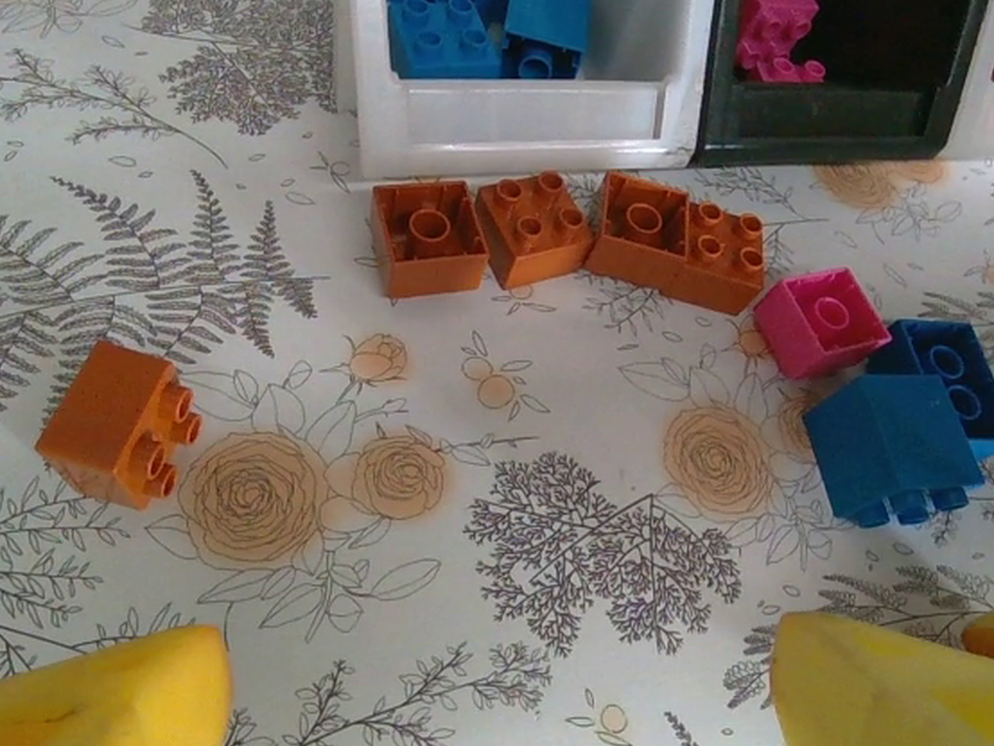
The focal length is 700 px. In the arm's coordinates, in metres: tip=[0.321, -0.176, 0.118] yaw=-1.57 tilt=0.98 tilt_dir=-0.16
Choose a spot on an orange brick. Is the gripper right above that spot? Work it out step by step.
Orange brick: pixel (124, 416)
Spot straight below the gripper: (412, 720)
Error right in the picture ≈ -0.076 m
Error up in the picture ≈ 0.063 m
Picture right, in the arm's axes = (cos(yaw), sin(yaw)) = (cos(-1.57), sin(-1.57)) = (0.001, -1.000)
Picture up, in the arm's axes = (-sin(yaw), cos(yaw)) = (1.000, 0.001)
Move = error right · picture right + error up · picture up = -0.076 · (0.001, -1.000) + 0.063 · (1.000, 0.001) = (0.063, 0.076) m
Target = tip + move = (0.321, -0.176) + (0.063, 0.076) = (0.384, -0.100) m
Length of the move = √(0.063² + 0.076²) = 0.099 m
Lined up (within 0.02 m)? 0.099 ≥ 0.02, so no
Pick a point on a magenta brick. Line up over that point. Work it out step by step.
Magenta brick: pixel (817, 321)
Spot straight below the gripper: (412, 720)
Error right in the picture ≈ 0.132 m
Error up in the picture ≈ 0.125 m
Picture right, in the arm's axes = (cos(yaw), sin(yaw)) = (cos(-1.57), sin(-1.57)) = (0.001, -1.000)
Picture up, in the arm's axes = (-sin(yaw), cos(yaw)) = (1.000, 0.001)
Move = error right · picture right + error up · picture up = 0.132 · (0.001, -1.000) + 0.125 · (1.000, 0.001) = (0.125, -0.132) m
Target = tip + move = (0.321, -0.176) + (0.125, -0.132) = (0.446, -0.308) m
Length of the move = √(0.125² + (-0.132)²) = 0.182 m
Lined up before moving (within 0.02 m)? 0.182 ≥ 0.02, so no
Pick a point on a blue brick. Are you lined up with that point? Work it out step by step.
Blue brick: pixel (944, 348)
Spot straight below the gripper: (412, 720)
Error right in the picture ≈ 0.182 m
Error up in the picture ≈ 0.120 m
Picture right, in the arm's axes = (cos(yaw), sin(yaw)) = (cos(-1.57), sin(-1.57)) = (0.001, -1.000)
Picture up, in the arm's axes = (-sin(yaw), cos(yaw)) = (1.000, 0.001)
Move = error right · picture right + error up · picture up = 0.182 · (0.001, -1.000) + 0.120 · (1.000, 0.001) = (0.120, -0.182) m
Target = tip + move = (0.321, -0.176) + (0.120, -0.182) = (0.441, -0.358) m
Length of the move = √(0.120² + (-0.182)²) = 0.218 m
Lined up (within 0.02 m)? 0.218 ≥ 0.02, so no
